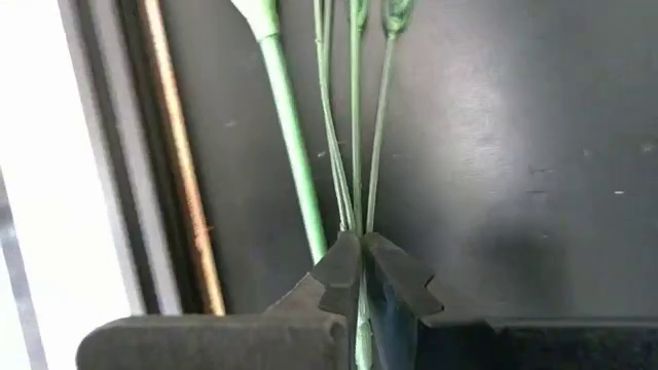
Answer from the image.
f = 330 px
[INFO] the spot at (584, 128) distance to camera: 10.1 cm
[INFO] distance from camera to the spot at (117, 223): 9.5 cm
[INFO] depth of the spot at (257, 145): 11.3 cm
